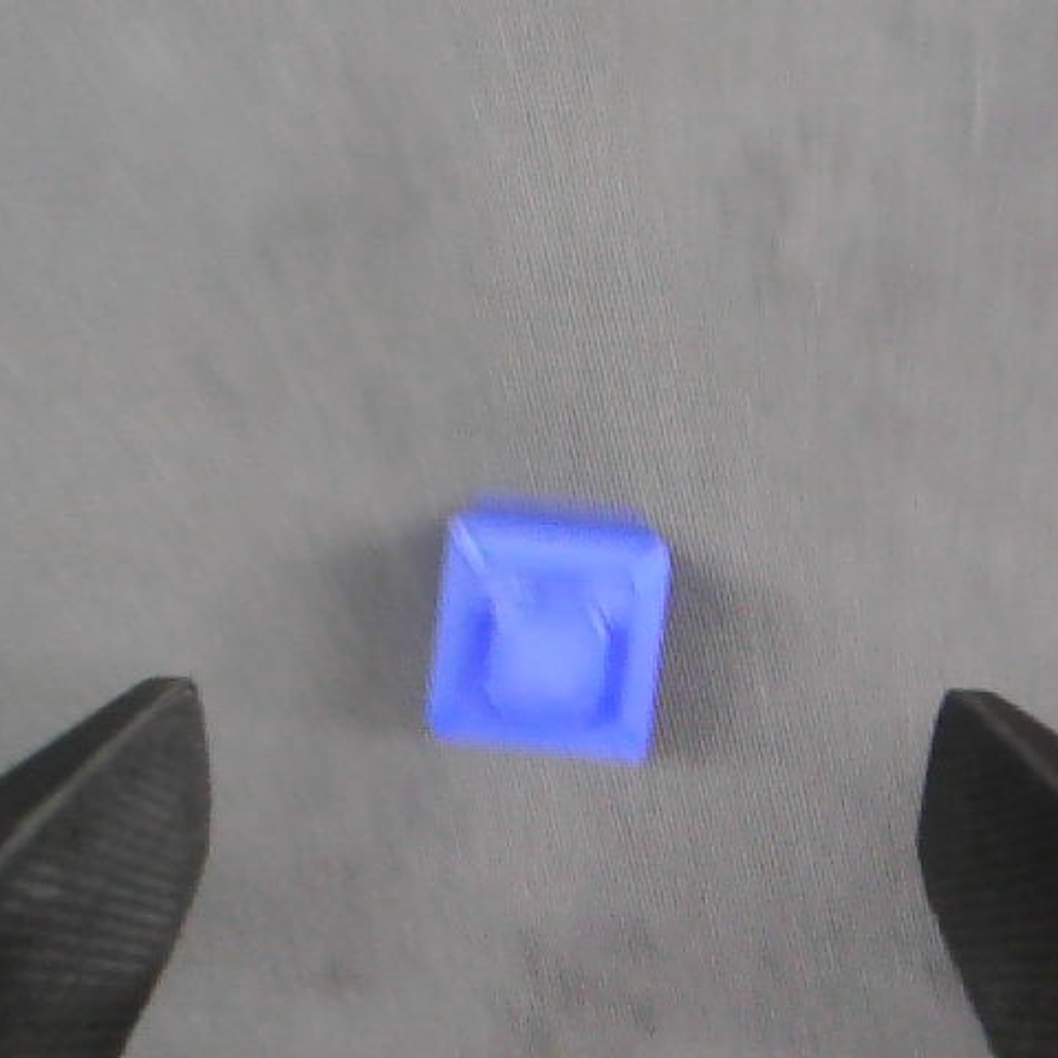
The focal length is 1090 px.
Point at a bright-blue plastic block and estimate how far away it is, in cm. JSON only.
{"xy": [547, 644], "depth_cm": 21.3}
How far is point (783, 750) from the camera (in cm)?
29.9
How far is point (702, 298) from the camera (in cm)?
29.3
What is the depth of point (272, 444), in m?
0.295
